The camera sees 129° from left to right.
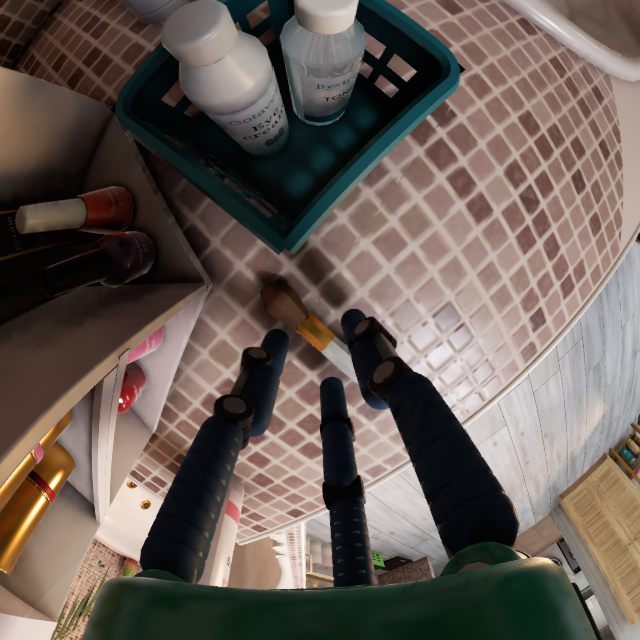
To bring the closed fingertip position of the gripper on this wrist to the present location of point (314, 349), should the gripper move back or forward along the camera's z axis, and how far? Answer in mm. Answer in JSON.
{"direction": "forward", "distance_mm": 28}

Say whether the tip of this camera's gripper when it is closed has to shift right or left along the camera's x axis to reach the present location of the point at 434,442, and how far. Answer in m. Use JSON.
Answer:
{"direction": "right", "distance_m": 0.025}

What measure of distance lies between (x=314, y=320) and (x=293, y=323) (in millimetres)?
13

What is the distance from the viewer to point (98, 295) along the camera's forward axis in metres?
0.13

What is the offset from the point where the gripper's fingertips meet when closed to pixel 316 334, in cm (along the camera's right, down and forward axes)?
(-0.3, -1.5, 0.8)

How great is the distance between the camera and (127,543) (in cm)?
86.7

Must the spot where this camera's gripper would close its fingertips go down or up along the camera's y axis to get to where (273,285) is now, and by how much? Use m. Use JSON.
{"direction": "up", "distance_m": 0.044}

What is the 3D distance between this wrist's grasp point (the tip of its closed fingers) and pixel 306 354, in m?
0.03

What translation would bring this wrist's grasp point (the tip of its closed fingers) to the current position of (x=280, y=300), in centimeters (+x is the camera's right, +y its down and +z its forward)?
(-2.3, -3.5, -0.3)

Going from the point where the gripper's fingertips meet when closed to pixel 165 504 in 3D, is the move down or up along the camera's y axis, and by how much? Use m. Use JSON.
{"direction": "down", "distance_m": 0.023}

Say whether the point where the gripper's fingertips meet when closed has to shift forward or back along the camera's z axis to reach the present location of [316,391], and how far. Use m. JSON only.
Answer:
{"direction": "forward", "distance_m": 0.041}

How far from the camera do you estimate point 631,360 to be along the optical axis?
4.053 feet

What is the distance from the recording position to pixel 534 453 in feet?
4.74

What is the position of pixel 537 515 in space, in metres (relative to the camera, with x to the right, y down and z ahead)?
(2.363, 2.124, 1.908)

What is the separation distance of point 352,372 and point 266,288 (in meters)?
0.08

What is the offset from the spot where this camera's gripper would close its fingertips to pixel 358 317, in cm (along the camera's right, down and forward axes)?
(2.0, -2.5, -1.3)

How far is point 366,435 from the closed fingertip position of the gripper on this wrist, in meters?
0.10

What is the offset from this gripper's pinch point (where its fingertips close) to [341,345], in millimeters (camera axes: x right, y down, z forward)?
(13, -7, 15)

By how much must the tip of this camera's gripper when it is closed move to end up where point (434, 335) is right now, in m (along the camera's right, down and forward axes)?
(0.081, -0.012, 0.027)
